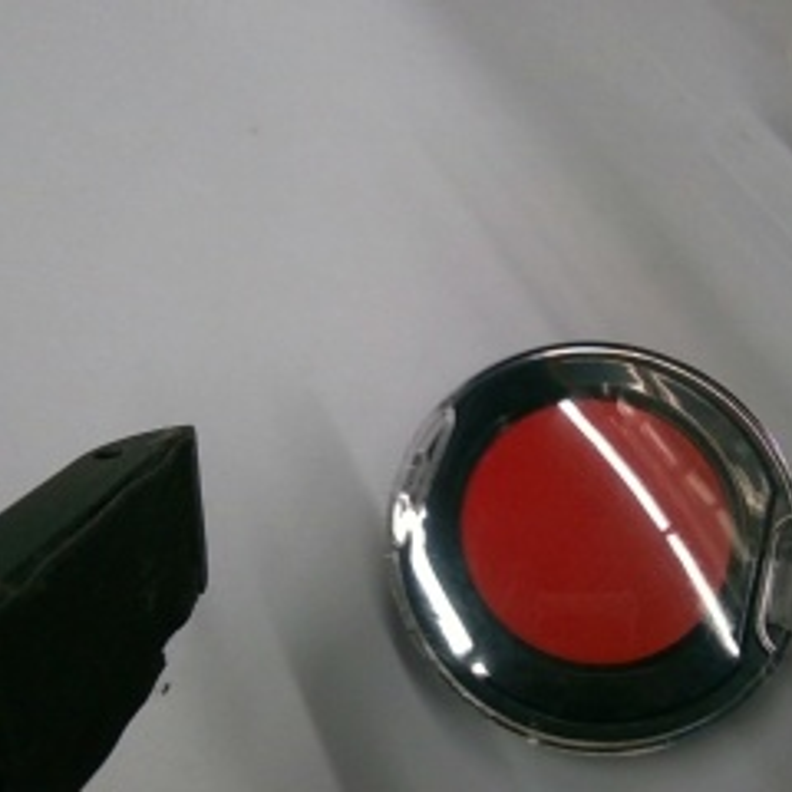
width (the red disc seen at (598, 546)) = 1.6 inches
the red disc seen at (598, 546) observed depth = 4.3 inches
